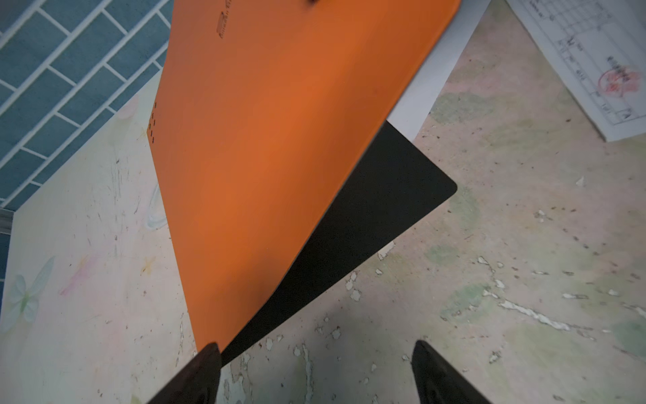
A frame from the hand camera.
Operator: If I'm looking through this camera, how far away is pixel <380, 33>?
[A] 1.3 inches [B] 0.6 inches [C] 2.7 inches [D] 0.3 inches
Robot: C
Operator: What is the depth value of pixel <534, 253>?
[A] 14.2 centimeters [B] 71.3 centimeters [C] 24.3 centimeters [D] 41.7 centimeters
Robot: A
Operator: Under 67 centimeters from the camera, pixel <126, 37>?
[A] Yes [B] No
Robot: A
